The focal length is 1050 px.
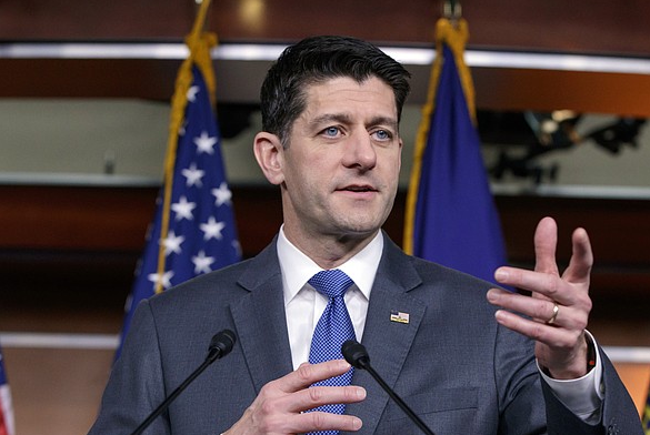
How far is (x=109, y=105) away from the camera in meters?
5.21

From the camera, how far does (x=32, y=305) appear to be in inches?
185

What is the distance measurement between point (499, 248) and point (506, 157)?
6.42 ft

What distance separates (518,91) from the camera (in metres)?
3.46

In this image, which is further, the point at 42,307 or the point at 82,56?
the point at 42,307

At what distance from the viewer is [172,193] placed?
3.37 m

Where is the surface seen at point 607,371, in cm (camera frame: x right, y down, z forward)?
(40, 22, 149)

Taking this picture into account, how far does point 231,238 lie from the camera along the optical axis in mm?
3388

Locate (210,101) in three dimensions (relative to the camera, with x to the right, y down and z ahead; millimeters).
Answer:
(-363, -369, 3367)

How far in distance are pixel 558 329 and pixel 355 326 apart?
0.50 meters

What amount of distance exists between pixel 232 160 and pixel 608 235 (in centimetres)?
186

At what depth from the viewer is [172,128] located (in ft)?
10.9

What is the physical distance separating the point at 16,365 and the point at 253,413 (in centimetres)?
342

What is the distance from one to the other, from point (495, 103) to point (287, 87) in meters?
1.86

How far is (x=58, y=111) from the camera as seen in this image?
17.4ft

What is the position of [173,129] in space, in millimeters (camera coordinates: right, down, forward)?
(-477, -279, 3349)

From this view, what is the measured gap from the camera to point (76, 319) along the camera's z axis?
15.4 ft

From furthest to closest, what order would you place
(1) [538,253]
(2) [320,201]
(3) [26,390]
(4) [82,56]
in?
(3) [26,390] → (4) [82,56] → (2) [320,201] → (1) [538,253]

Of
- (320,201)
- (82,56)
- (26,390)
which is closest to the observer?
(320,201)

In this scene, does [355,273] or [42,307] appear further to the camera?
[42,307]

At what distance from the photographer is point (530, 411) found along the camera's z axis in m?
1.71

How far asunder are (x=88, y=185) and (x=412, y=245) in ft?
6.58
